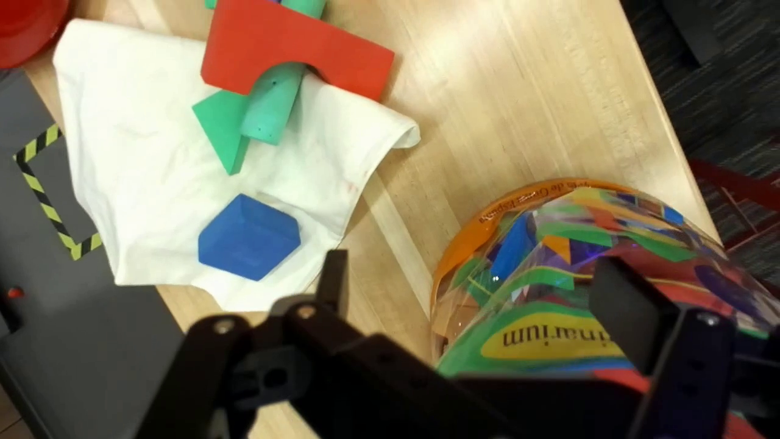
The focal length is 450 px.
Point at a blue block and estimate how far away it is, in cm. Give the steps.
Pixel: (249, 236)
Edges: (210, 223), (285, 257)
Span in pixels = sqrt((285 - 210)^2 + (257 - 223)^2) = 82 px
True span ≈ 8.4 cm
Distance from the camera = focal length * true span / span in pixels = 450 * 8.4 / 82 = 46.1 cm
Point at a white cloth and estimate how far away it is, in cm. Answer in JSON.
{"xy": [141, 152], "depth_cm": 46.4}
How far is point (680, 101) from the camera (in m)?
1.26
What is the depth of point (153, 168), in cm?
46.3
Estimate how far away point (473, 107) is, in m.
0.43
